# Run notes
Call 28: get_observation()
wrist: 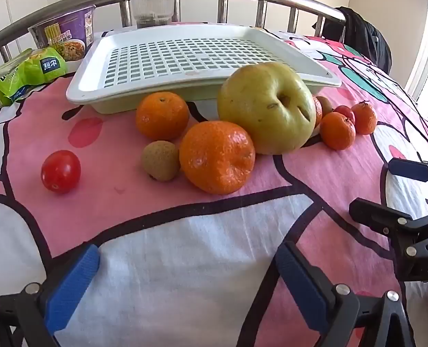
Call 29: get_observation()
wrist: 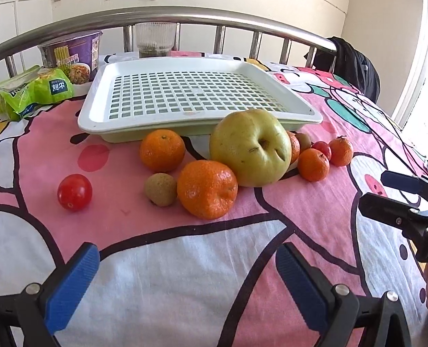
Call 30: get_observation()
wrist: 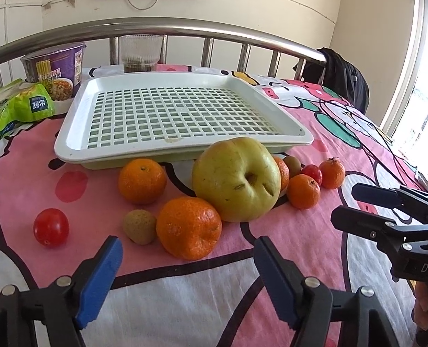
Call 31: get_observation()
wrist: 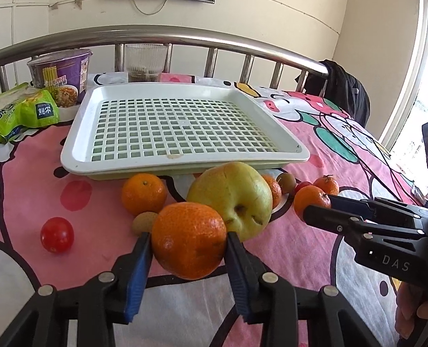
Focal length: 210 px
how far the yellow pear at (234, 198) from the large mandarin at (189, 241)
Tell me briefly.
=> Around 58 mm, point to point.
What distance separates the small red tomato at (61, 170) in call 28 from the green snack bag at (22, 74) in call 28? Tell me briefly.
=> Around 238 mm, point to point.
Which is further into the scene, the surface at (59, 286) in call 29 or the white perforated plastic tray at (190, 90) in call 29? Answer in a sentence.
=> It's the white perforated plastic tray at (190, 90) in call 29.
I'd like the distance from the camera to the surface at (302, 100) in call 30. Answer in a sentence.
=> The depth is 524 mm.
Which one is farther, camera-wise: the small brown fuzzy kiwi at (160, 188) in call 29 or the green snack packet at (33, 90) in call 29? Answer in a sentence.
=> It's the green snack packet.
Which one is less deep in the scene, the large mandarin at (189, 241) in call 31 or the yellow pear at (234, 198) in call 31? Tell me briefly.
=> Closer: the large mandarin
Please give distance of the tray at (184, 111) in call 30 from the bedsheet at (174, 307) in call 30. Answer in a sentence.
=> The distance is about 257 mm.
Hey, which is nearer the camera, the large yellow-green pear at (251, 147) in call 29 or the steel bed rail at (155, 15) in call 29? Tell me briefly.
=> The large yellow-green pear.
